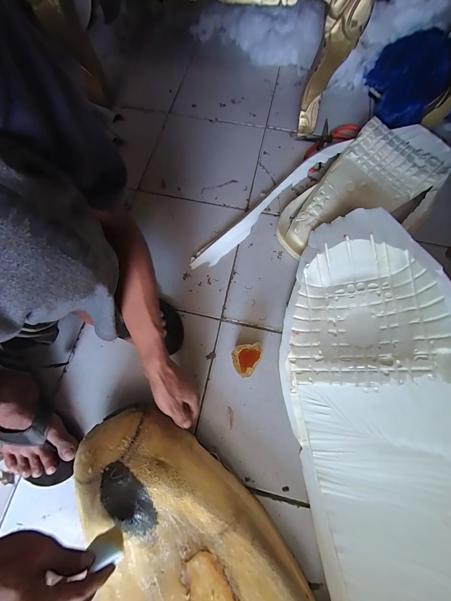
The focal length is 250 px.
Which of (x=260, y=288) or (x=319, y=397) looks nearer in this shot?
(x=319, y=397)

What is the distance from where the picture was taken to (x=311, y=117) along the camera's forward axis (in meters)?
0.674

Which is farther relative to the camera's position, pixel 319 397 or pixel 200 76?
pixel 200 76

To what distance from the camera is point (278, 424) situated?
1.600 feet

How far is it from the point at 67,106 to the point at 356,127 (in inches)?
32.40

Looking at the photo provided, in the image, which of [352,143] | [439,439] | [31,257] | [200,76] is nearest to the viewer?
[31,257]

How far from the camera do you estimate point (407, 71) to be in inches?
28.66

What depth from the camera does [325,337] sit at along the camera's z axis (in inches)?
19.57

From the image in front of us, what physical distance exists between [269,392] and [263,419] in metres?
0.053

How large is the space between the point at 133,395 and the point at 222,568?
300 mm

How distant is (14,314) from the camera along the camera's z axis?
173mm

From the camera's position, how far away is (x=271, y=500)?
0.450 metres

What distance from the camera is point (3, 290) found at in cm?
15.0

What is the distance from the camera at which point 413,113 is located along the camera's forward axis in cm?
72.9

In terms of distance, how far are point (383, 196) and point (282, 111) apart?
0.394 metres

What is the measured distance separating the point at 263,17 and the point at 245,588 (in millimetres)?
1289

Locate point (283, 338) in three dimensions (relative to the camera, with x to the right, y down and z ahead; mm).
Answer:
(121, 78, 517)

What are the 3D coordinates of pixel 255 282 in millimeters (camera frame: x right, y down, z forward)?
(71, -41, 583)

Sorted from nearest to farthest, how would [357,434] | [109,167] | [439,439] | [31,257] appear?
[31,257]
[109,167]
[439,439]
[357,434]

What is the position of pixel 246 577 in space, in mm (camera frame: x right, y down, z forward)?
(31, 398, 357)

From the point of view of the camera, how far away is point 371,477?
1.300ft
